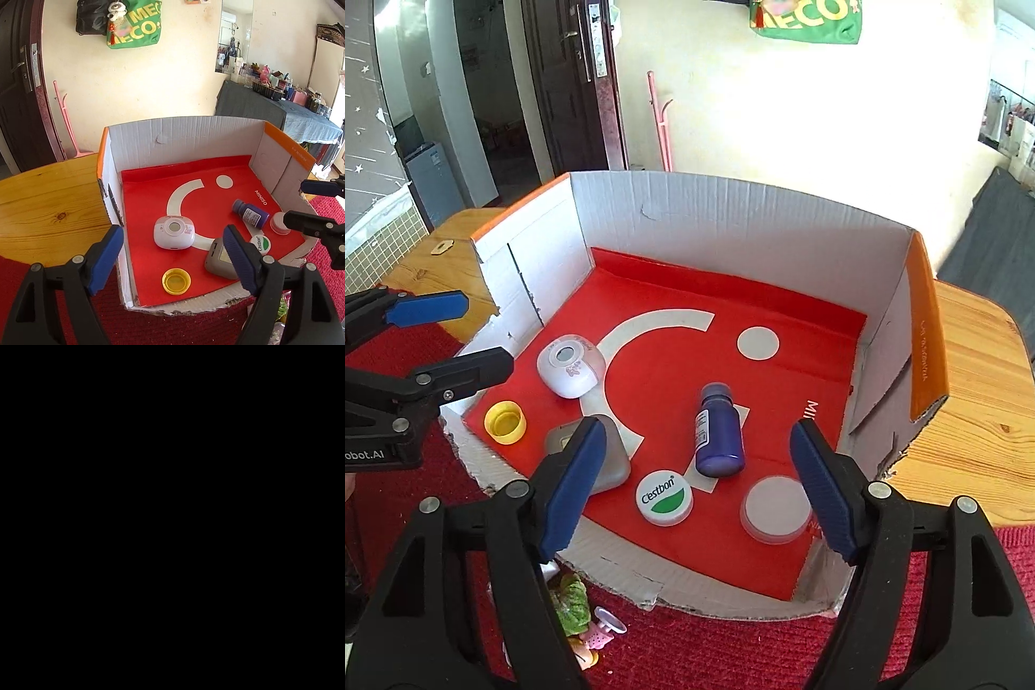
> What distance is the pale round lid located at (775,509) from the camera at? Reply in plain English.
About 14.5 centimeters from the camera.
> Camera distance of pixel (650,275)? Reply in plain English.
It's about 27.3 centimeters away.
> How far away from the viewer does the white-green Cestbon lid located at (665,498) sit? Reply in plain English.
Looks like 15.4 centimeters.
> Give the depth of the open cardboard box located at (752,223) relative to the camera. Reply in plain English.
Its depth is about 20.5 centimeters.
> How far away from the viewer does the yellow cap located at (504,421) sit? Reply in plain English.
It's roughly 19.1 centimeters from the lens.
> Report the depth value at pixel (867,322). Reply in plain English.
Roughly 20.9 centimeters from the viewpoint.
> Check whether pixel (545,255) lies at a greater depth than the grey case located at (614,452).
Yes.
